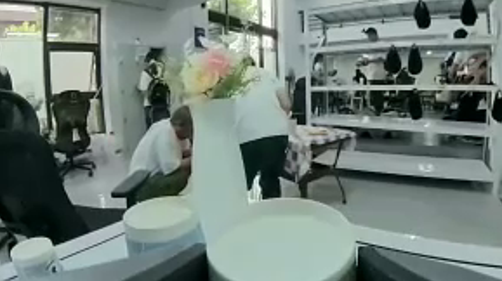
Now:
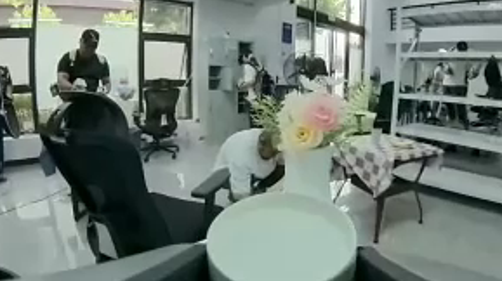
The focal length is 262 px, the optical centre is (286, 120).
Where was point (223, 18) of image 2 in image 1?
[132, 24]
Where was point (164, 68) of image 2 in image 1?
[72, 80]
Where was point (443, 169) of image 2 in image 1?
[358, 151]
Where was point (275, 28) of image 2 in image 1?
[186, 33]
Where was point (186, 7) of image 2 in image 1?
[93, 14]
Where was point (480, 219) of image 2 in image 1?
[398, 192]
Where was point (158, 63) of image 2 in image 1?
[66, 75]
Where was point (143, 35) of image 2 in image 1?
[48, 45]
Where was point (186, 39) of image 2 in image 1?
[94, 47]
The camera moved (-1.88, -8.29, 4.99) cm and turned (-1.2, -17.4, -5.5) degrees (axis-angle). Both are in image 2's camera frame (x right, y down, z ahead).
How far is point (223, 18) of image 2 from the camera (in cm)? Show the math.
In image 1: (132, 24)
Lens distortion: too large to triangulate
Depth ≈ 475.5 cm
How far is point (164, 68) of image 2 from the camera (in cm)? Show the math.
In image 1: (72, 80)
Lens distortion: too large to triangulate
Depth ≈ 444.8 cm
